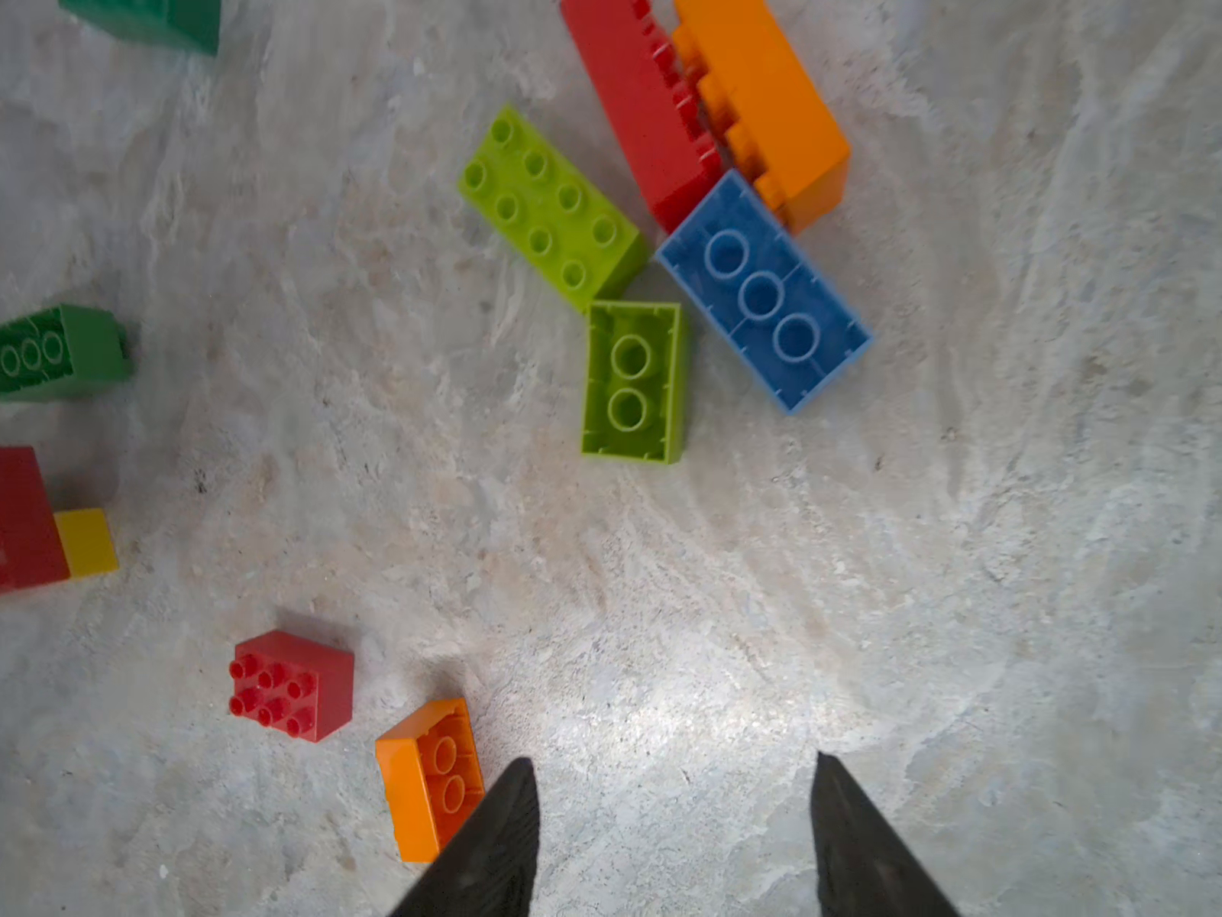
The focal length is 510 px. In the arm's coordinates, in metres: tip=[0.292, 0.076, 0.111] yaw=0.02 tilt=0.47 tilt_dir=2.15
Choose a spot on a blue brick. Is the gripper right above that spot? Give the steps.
Blue brick: pixel (732, 256)
Going straight down, the gripper lands at: (741, 613)
Gap right in the picture ≈ -0.001 m
Gap up in the picture ≈ 0.112 m
Picture right, in the arm's axes = (cos(yaw), sin(yaw)) = (cos(0.02), sin(0.02)) = (1.000, 0.020)
Picture up, in the arm's axes = (-sin(yaw), cos(yaw)) = (-0.020, 1.000)
Move = gap right × picture right + gap up × picture up = -0.001 × (1.000, 0.020) + 0.112 × (-0.020, 1.000) = (-0.003, 0.112) m
New position = tip + move = (0.292, 0.076) + (-0.003, 0.112) = (0.289, 0.188) m
Length of the move = √((-0.003)² + 0.112²) = 0.112 m
Lined up (within 0.02 m)? 0.112 ≥ 0.02, so no
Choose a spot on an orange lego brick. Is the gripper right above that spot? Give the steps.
Orange lego brick: pixel (768, 112)
Going straight down, the gripper lands at: (741, 613)
Gap right in the picture ≈ 0.011 m
Gap up in the picture ≈ 0.143 m
Picture right, in the arm's axes = (cos(yaw), sin(yaw)) = (cos(0.02), sin(0.02)) = (1.000, 0.020)
Picture up, in the arm's axes = (-sin(yaw), cos(yaw)) = (-0.020, 1.000)
Move = gap right × picture right + gap up × picture up = 0.011 × (1.000, 0.020) + 0.143 × (-0.020, 1.000) = (0.008, 0.143) m
New position = tip + move = (0.292, 0.076) + (0.008, 0.143) = (0.300, 0.219) m
Length of the move = √(0.008² + 0.143²) = 0.143 m
Lined up (within 0.02 m)? 0.143 ≥ 0.02, so no
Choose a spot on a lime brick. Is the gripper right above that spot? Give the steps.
Lime brick: pixel (524, 186)
Going straight down, the gripper lands at: (741, 613)
Gap right in the picture ≈ -0.072 m
Gap up in the picture ≈ 0.139 m
Picture right, in the arm's axes = (cos(yaw), sin(yaw)) = (cos(0.02), sin(0.02)) = (1.000, 0.020)
Picture up, in the arm's axes = (-sin(yaw), cos(yaw)) = (-0.020, 1.000)
Move = gap right × picture right + gap up × picture up = -0.072 × (1.000, 0.020) + 0.139 × (-0.020, 1.000) = (-0.075, 0.138) m
New position = tip + move = (0.292, 0.076) + (-0.075, 0.138) = (0.217, 0.214) m
Length of the move = √((-0.075)² + 0.138²) = 0.157 m
Lined up (within 0.02 m)? 0.157 ≥ 0.02, so no
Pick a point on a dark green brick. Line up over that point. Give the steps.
Dark green brick: pixel (60, 354)
Going straight down, the gripper lands at: (741, 613)
Gap right in the picture ≈ -0.319 m
Gap up in the picture ≈ 0.096 m
Picture right, in the arm's axes = (cos(yaw), sin(yaw)) = (cos(0.02), sin(0.02)) = (1.000, 0.020)
Picture up, in the arm's axes = (-sin(yaw), cos(yaw)) = (-0.020, 1.000)
Move = gap right × picture right + gap up × picture up = -0.319 × (1.000, 0.020) + 0.096 × (-0.020, 1.000) = (-0.321, 0.090) m
New position = tip + move = (0.292, 0.076) + (-0.321, 0.090) = (-0.029, 0.166) m
Length of the move = √((-0.321)² + 0.090²) = 0.333 m
Lined up before the move (within 0.02 m)? 0.333 ≥ 0.02, so no
